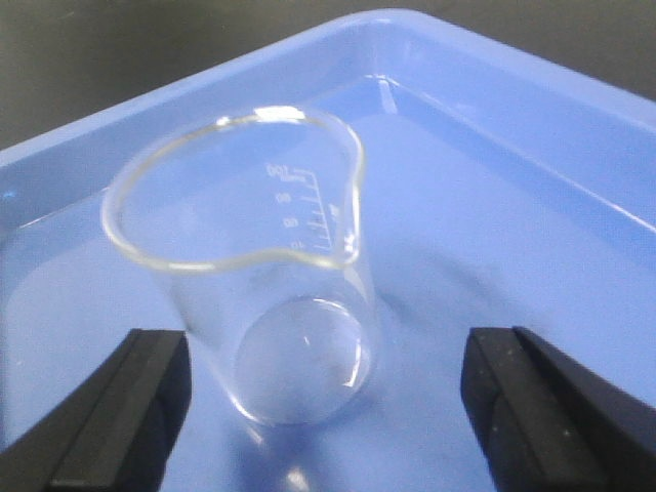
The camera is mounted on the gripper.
Say which is more distant from the camera: the spot at (632, 446) or the spot at (499, 131).
The spot at (499, 131)

Say which is more distant from the camera: the spot at (621, 59) or the spot at (105, 268).
The spot at (621, 59)

Say which is more distant from the camera: the spot at (584, 467) or the spot at (318, 390).
The spot at (318, 390)

